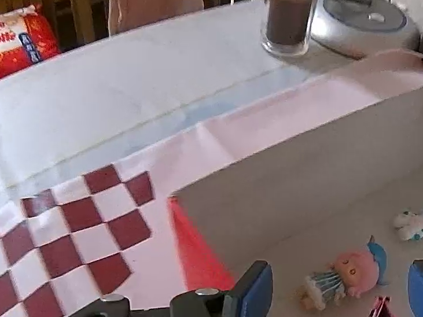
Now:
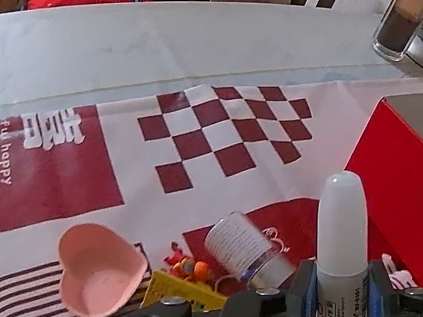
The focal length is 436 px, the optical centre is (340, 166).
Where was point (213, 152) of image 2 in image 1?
[21, 302]
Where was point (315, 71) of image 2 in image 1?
[172, 116]
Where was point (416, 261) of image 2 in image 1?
out of view
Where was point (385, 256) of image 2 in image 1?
out of view
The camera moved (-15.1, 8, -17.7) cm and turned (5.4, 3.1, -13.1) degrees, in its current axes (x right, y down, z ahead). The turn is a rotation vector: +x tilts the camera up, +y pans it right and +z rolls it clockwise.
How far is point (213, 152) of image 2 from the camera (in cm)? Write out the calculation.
In image 1: (21, 302)
Lens distortion: too large to triangulate
Depth by eye: about 40.7 cm
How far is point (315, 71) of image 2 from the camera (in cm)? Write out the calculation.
In image 1: (172, 116)
Lens distortion: too large to triangulate
Depth by eye: about 60.2 cm
